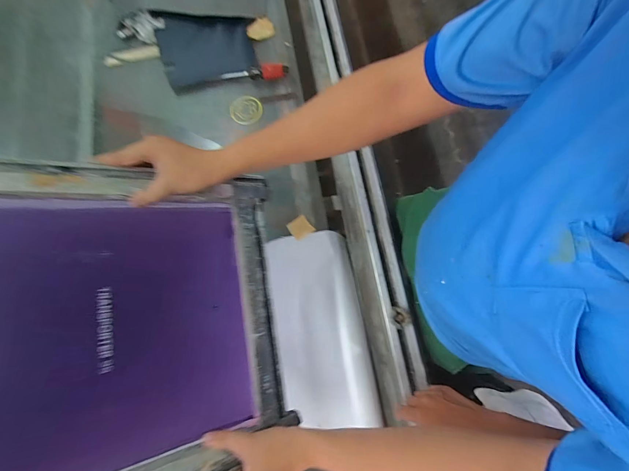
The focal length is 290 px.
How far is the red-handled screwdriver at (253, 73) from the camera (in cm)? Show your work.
Edge pixels: (221, 75), (286, 75)
True size parallel to the image plane: about 16.7 cm
Apparent size = 286 - 221 = 65 px
Depth = focal length * true size / apparent size = 290 * 16.7 / 65 = 74.5 cm
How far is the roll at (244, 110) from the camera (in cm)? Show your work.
Edge pixels: (229, 110), (263, 110)
True size parallel to the image plane: about 8.9 cm
Apparent size = 263 - 229 = 34 px
Depth = focal length * true size / apparent size = 290 * 8.9 / 34 = 75.9 cm
